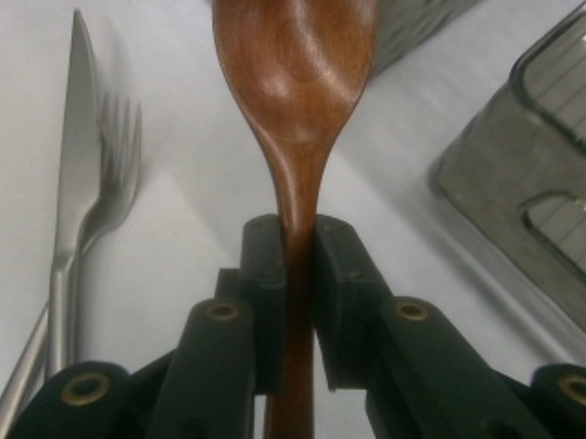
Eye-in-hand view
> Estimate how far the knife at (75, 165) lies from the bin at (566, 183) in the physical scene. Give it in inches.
around 7.2 in
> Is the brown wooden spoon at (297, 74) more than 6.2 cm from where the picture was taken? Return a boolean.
true
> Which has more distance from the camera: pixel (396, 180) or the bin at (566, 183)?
pixel (396, 180)
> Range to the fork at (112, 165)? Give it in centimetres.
around 17.7 cm
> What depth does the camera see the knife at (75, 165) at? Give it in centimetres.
around 17.1 cm
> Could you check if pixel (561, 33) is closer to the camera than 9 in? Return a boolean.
true
